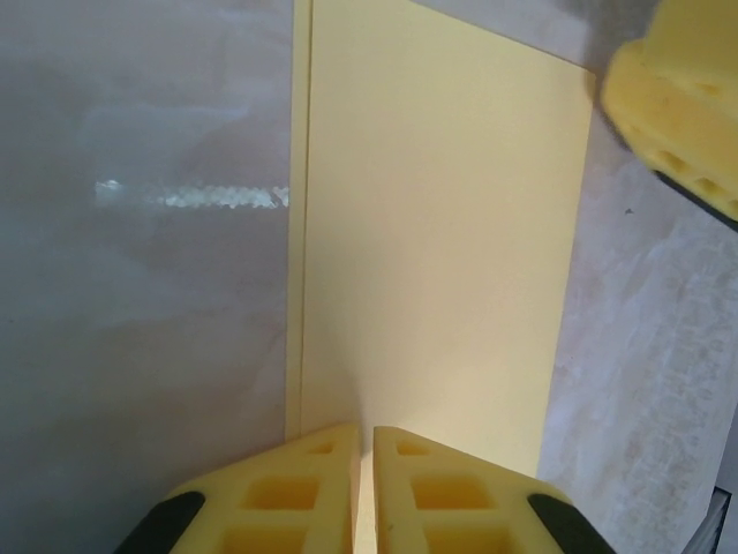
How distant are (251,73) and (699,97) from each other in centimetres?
9.1

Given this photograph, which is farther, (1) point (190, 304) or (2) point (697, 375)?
(2) point (697, 375)

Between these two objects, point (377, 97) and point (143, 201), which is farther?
point (377, 97)

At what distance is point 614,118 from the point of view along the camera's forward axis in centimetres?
12.2

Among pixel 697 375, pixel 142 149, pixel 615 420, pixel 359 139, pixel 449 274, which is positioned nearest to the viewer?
pixel 142 149

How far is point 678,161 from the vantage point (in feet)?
0.384

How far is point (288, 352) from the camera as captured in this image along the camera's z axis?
80 millimetres

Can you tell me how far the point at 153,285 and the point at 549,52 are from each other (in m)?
0.104

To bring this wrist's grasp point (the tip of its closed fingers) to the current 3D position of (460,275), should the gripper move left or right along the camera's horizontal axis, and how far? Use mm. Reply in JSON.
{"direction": "right", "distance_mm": 22}

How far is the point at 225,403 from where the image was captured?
2.90 inches

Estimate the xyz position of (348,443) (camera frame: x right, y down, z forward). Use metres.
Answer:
(-0.002, 0.029, 0.080)

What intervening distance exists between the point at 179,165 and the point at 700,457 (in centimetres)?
44.1

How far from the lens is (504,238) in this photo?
0.374 feet

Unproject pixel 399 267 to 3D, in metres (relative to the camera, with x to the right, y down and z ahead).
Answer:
(0.008, -0.003, 0.092)

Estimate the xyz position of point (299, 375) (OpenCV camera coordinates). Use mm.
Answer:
(-11, 17, 82)

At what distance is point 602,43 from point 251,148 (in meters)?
0.111

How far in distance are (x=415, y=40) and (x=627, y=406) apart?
19.7 centimetres

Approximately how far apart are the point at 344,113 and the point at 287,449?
0.058 m

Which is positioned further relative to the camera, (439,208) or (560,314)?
(560,314)

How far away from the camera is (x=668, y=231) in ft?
0.626

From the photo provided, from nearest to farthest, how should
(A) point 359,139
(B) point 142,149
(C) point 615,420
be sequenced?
(B) point 142,149, (A) point 359,139, (C) point 615,420

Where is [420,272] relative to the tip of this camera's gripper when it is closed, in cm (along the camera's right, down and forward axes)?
(1.2, -3.6, 0.3)

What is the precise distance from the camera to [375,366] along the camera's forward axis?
0.310 feet

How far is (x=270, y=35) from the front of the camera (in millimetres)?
65

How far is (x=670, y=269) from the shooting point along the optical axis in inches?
8.03

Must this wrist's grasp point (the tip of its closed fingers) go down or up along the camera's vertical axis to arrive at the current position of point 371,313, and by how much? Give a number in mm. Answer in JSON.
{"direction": "up", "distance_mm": 28}

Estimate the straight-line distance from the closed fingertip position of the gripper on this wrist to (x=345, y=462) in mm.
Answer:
22
